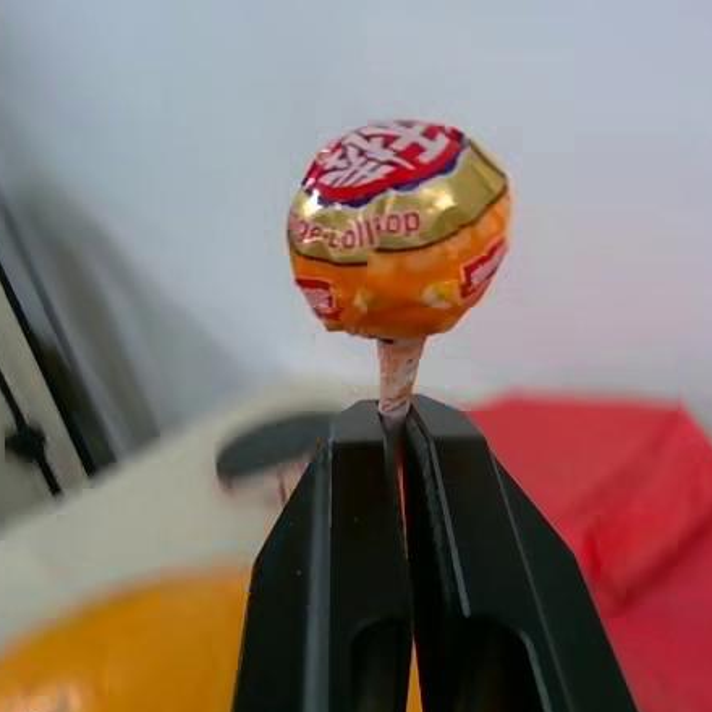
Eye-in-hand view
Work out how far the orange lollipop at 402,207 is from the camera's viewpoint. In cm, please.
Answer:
around 7.8cm
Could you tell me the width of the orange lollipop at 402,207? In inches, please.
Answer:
around 1.1in
